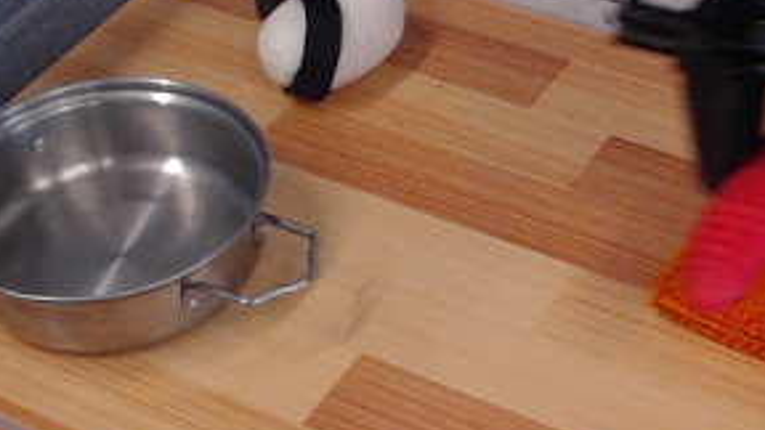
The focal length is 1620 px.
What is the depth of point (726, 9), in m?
0.431
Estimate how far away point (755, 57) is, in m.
0.433
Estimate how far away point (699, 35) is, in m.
0.428
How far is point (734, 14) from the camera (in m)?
0.432
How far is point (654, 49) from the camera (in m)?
0.447
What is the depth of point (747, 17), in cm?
44.2
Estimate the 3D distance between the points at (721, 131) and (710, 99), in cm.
1.0
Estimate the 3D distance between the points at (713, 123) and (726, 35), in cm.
2.4
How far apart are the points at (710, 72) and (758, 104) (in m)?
0.032
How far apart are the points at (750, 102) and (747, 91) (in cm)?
0.3
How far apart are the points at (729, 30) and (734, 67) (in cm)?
1.1
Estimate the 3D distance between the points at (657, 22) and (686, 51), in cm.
1.6
